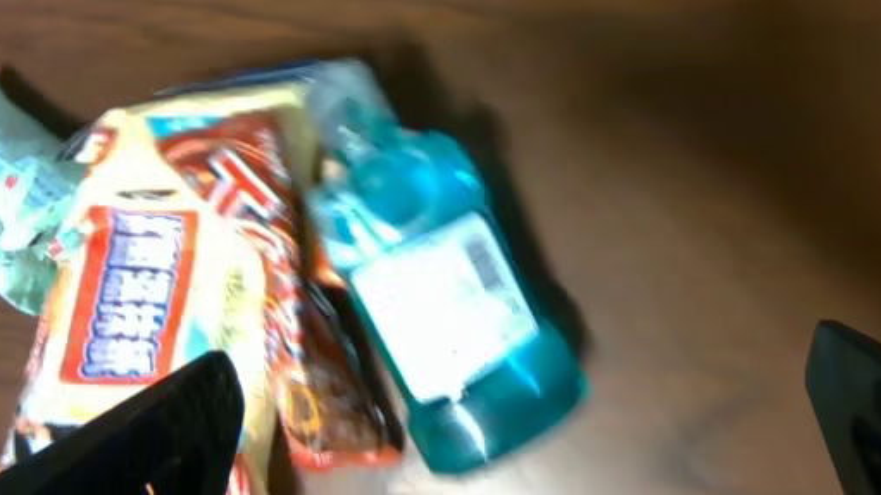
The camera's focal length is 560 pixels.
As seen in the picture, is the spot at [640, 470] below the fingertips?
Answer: yes
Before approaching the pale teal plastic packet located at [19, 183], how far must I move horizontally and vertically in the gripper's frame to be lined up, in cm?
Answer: 22.8 cm left; 3.6 cm down
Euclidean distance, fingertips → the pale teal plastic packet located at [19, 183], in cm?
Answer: 28.1 cm
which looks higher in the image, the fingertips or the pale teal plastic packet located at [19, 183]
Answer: the pale teal plastic packet located at [19, 183]
